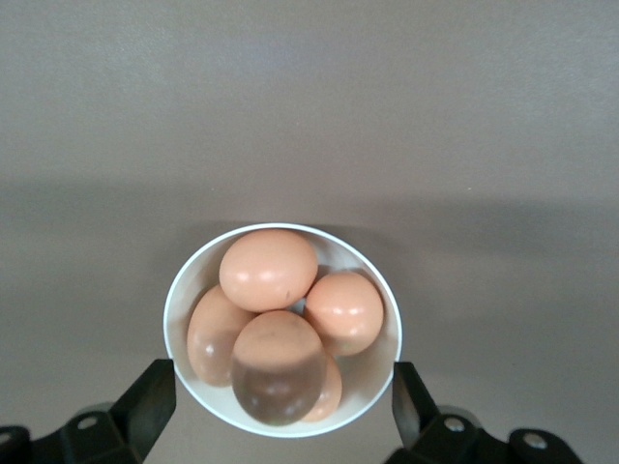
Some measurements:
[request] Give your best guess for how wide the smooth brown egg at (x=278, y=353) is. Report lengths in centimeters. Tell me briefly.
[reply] The smooth brown egg at (x=278, y=353): about 4.1 centimetres.
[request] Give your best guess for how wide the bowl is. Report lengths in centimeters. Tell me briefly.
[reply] The bowl: about 12.2 centimetres.
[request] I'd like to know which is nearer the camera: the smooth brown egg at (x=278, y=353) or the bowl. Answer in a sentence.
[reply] The nearer one is the smooth brown egg.
